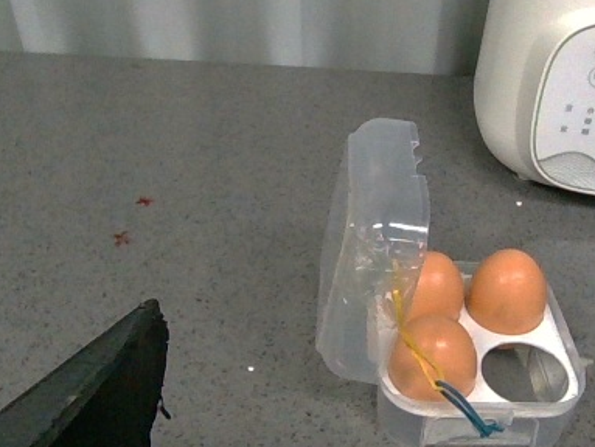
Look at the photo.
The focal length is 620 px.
Operator: Judge whether pixel (x=566, y=377) lies more than 10 cm away from the camera. Return a boolean.
Robot: true
Operator: Judge whether pixel (x=103, y=337) lies more than 20 cm away from the camera. Return a boolean.
Robot: false
Operator: Judge whether pixel (x=477, y=75) lies more than 20 cm away from the camera. Return a boolean.
Robot: true
Operator: Judge whether pixel (x=396, y=110) lies more than 100 cm away from the camera. Return a boolean.
Robot: false
Operator: Judge whether pixel (x=544, y=351) lies more than 40 cm away from the camera. Return a boolean.
Robot: false
